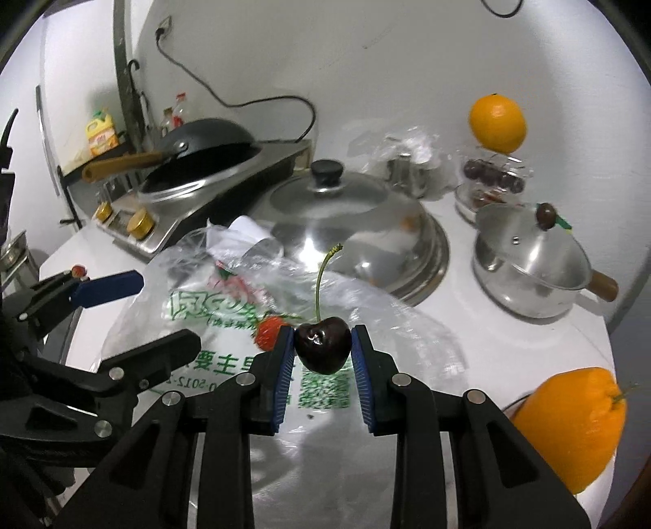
Prompt: Let me know the depth of the spot at pixel x=439, y=288.
Response: 256 millimetres

Prompt: how much further is the spot at pixel x=175, y=302 than the spot at pixel x=460, y=444 from the cam
Response: 185 millimetres

Prompt: What's the depth of the spot at pixel x=197, y=248 in this frame?
Response: 229 millimetres

Prompt: how far behind the spot at pixel x=157, y=373, depth-wise, is the spot at pixel x=167, y=202?
Response: 236 millimetres

